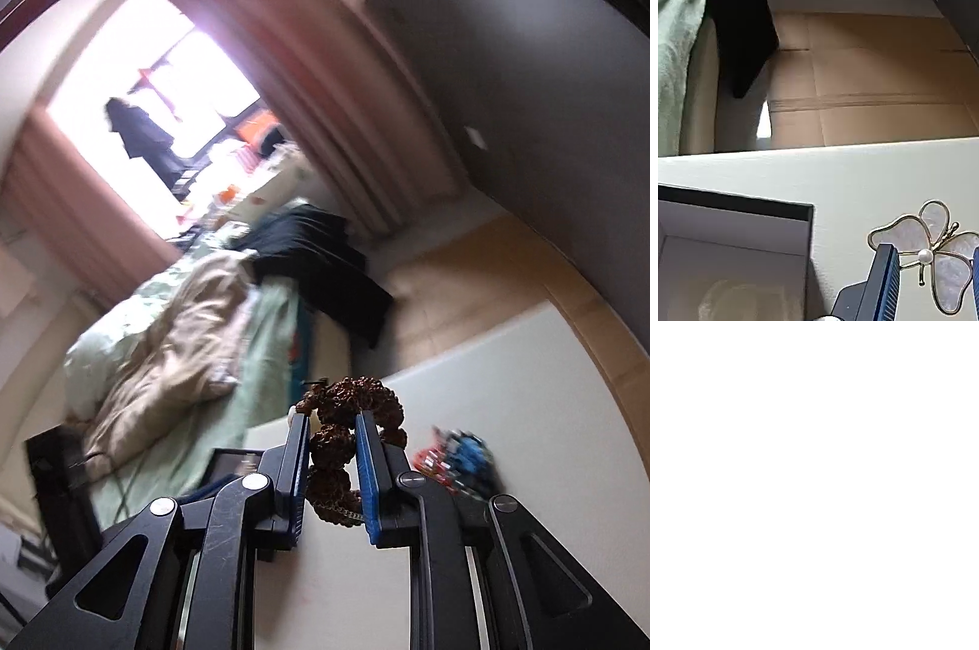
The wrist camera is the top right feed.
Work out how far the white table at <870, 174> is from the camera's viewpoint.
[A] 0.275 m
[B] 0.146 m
A
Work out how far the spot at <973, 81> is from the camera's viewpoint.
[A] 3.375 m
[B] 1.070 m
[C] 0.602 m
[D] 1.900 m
B
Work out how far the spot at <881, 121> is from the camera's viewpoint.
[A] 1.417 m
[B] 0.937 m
B
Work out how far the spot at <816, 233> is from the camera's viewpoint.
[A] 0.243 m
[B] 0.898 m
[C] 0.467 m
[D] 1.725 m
A
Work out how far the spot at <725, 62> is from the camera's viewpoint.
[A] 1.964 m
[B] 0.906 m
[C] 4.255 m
B
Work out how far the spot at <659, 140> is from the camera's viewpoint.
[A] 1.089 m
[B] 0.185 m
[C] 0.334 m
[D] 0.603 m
C
